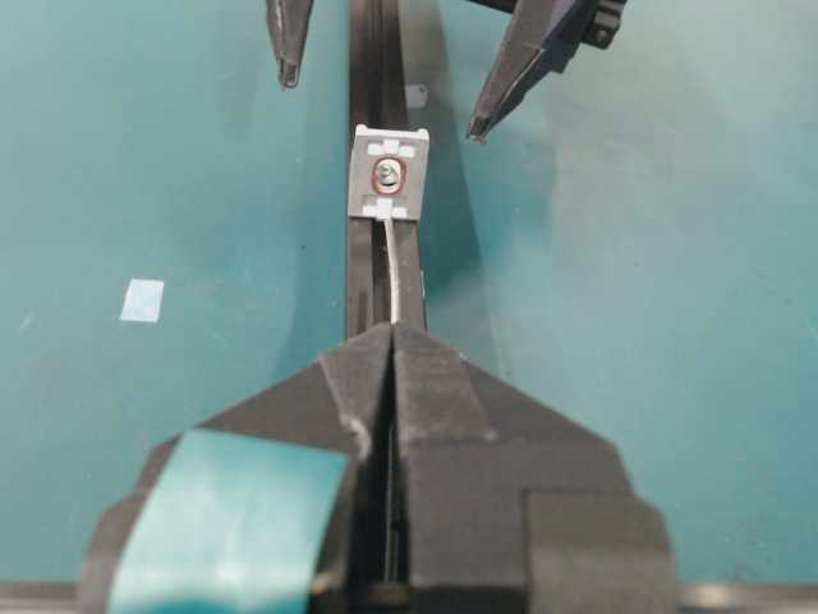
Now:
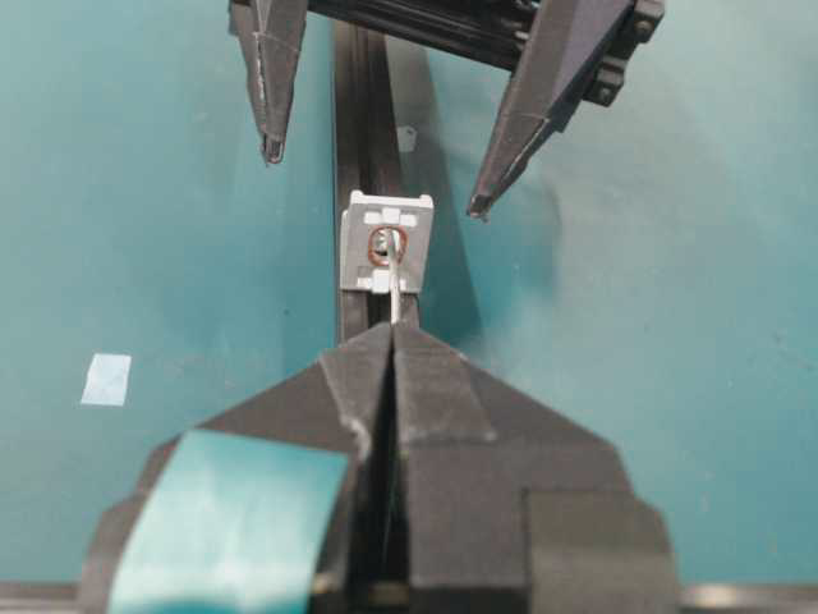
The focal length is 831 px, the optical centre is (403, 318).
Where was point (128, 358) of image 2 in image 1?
[160, 283]
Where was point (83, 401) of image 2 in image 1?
[122, 318]
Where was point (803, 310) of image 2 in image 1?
[783, 249]
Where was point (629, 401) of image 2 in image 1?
[614, 326]
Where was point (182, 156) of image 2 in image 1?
[207, 109]
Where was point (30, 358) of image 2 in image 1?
[73, 283]
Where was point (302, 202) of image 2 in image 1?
[317, 150]
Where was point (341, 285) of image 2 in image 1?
[349, 213]
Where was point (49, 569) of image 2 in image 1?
[93, 455]
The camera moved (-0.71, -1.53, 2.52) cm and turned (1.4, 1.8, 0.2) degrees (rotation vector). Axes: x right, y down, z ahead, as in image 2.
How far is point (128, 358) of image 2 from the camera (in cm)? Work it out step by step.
In image 1: (160, 283)
Lens distortion: small
Corrected for the turn = (160, 283) rotated by (-1.4, -1.8, -0.2) degrees = (131, 304)
Disparity in y = 304 - 358 = -54 px
Pixels from centre = 304 - 318 = -14 px
Depth = (focal length · move down - pixels from centre · move ahead) / disparity = (831 · (-1.53) - (-14) · 2.52) / (-54) = (-1271.43 - (-35.28)) / (-54) = -1236.15 / (-54) = 22.9 cm
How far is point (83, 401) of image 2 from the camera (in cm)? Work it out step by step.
In image 1: (122, 318)
Lens distortion: small
Corrected for the turn = (122, 318) rotated by (-1.4, -1.8, -0.2) degrees = (93, 339)
Disparity in y = 339 - 401 = -62 px
Pixels from centre = 339 - 318 = 21 px
Depth = (focal length · move down - pixels from centre · move ahead) / disparity = (831 · (-1.53) - 21 · 2.52) / (-62) = (-1271.43 - 52.92) / (-62) = -1324.35 / (-62) = 21.4 cm
